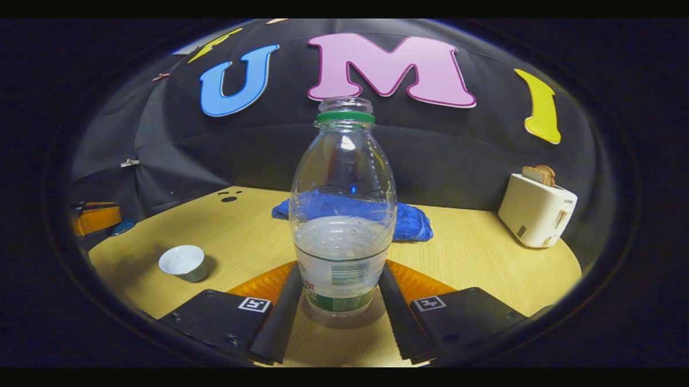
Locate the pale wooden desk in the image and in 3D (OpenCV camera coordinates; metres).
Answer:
(476, 268), at (0.216, 0.135, 0.212)

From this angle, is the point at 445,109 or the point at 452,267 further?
the point at 445,109

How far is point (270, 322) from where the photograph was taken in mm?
59

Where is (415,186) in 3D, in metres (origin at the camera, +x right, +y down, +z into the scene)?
(0.192, -0.022, 0.468)

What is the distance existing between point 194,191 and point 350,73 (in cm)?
63.0

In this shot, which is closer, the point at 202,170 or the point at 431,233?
the point at 431,233

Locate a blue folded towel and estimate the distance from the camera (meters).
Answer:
(410, 219), 0.331 meters

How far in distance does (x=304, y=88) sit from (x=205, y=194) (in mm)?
499

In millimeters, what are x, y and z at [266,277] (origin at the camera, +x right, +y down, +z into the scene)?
(-55, 67, 106)

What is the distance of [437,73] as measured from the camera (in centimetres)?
30.0

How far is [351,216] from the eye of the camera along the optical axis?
9.0 centimetres

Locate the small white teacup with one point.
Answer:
(184,263)

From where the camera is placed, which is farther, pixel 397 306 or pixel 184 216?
pixel 184 216

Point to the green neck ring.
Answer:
[345,116]

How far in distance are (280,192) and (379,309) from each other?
19.46 inches

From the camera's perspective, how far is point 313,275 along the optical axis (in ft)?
0.34

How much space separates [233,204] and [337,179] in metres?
0.47

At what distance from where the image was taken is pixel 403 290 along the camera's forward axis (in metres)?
0.09

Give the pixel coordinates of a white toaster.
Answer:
[536,211]

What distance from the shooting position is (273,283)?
10.0cm

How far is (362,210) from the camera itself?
0.09m

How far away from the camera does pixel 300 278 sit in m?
0.12
